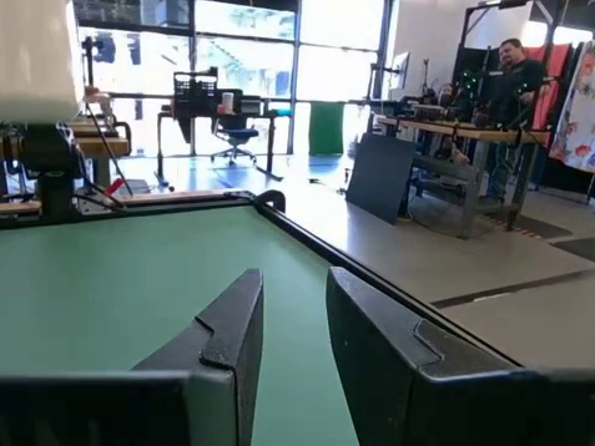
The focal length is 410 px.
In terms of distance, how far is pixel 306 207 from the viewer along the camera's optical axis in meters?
3.435

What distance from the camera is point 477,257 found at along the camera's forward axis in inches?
106.77

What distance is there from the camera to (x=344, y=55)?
4.830m

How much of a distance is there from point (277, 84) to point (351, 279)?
4.737m

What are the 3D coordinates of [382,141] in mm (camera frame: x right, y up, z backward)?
(684, 670, -3387)

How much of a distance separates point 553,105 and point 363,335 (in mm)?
4289

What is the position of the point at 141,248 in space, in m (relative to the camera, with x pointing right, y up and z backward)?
(-0.234, -0.038, -0.588)

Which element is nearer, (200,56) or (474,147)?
(474,147)

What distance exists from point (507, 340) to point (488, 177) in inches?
78.92

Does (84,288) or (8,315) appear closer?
(8,315)

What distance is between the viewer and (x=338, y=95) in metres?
4.901

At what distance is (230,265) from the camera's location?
555 millimetres

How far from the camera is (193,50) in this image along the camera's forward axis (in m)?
4.068

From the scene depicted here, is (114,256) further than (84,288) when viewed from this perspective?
Yes

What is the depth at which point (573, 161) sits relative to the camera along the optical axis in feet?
12.087

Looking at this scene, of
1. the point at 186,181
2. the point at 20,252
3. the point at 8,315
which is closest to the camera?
the point at 8,315

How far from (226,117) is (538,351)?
2.749m

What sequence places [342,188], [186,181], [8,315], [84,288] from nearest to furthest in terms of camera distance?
1. [8,315]
2. [84,288]
3. [186,181]
4. [342,188]

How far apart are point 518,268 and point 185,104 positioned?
9.033ft

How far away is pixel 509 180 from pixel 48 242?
3.790 meters

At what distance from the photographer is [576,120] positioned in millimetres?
3641

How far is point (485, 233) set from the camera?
3.163m

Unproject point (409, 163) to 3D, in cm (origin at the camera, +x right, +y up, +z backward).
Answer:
(84.5, 45.2, -316.3)
